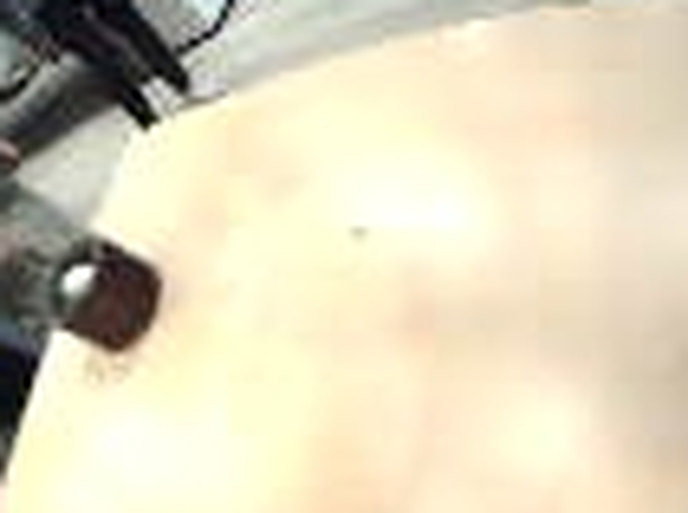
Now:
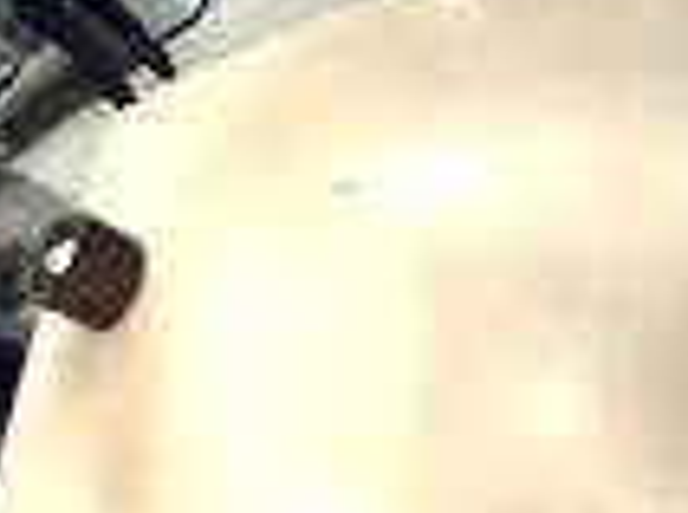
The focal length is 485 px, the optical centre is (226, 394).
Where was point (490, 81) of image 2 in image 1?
[500, 130]
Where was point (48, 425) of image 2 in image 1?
[55, 443]
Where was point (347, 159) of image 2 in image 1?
[359, 200]
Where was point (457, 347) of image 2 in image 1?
[455, 391]
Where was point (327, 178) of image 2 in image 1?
[341, 221]
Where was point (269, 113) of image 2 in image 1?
[284, 147]
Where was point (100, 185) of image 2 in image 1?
[116, 206]
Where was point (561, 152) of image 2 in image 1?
[565, 206]
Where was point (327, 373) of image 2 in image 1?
[331, 408]
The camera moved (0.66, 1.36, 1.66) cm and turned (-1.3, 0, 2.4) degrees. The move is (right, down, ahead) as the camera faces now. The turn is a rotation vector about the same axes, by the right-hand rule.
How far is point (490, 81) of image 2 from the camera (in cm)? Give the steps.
In image 1: (500, 130)
Lens distortion: too large to triangulate
Depth ≈ 29.8 cm
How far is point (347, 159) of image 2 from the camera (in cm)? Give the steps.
In image 1: (359, 200)
Lens distortion: too large to triangulate
Depth ≈ 37.5 cm
